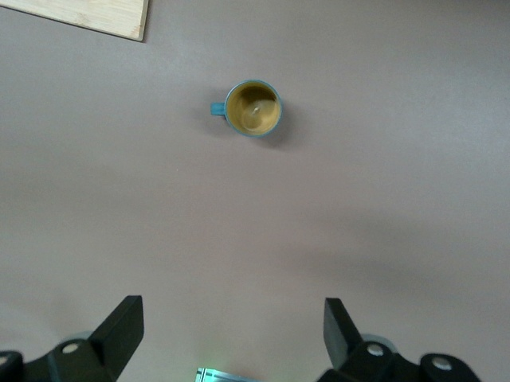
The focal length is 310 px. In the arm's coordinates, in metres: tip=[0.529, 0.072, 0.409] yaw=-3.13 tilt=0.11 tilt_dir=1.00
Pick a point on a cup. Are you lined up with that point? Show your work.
Cup: at (252, 109)
Going straight down, the gripper lands at: (262, 179)
Gap right in the picture ≈ -0.017 m
Gap up in the picture ≈ 0.123 m
Picture right, in the arm's axes = (cos(yaw), sin(yaw)) = (cos(-3.13), sin(-3.13)) = (-1.000, -0.012)
Picture up, in the arm's axes = (-sin(yaw), cos(yaw)) = (0.012, -1.000)
Move = gap right × picture right + gap up × picture up = -0.017 × (-1.000, -0.012) + 0.123 × (0.012, -1.000) = (0.018, -0.123) m
Goal = tip + move = (0.529, 0.072) + (0.018, -0.123) = (0.547, -0.051) m
Length of the move = √(0.018² + (-0.123)²) = 0.124 m
Lined up (within 0.02 m)? 0.124 ≥ 0.02, so no
